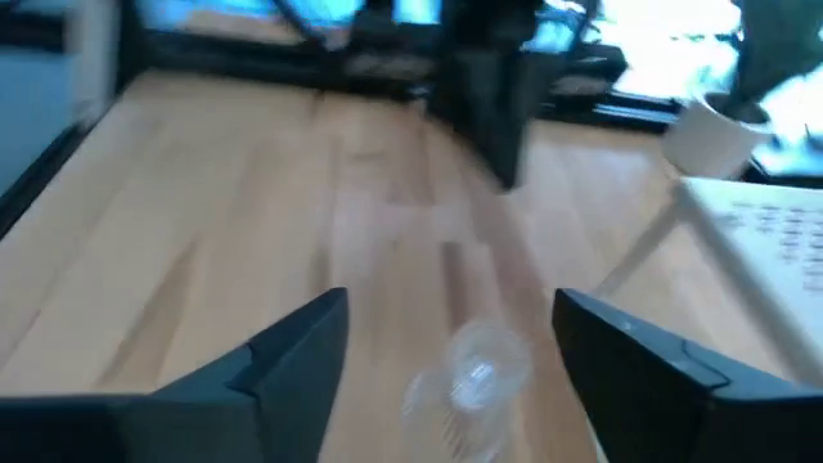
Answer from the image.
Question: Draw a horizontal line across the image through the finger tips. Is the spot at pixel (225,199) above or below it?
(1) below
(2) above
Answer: (2) above

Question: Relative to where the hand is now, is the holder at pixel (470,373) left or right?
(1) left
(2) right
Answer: (2) right

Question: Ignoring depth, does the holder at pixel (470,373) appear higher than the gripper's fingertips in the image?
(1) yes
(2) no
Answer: (2) no

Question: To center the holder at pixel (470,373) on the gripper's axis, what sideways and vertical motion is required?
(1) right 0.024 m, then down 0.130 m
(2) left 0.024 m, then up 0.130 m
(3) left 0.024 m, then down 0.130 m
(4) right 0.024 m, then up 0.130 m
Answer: (1) right 0.024 m, then down 0.130 m

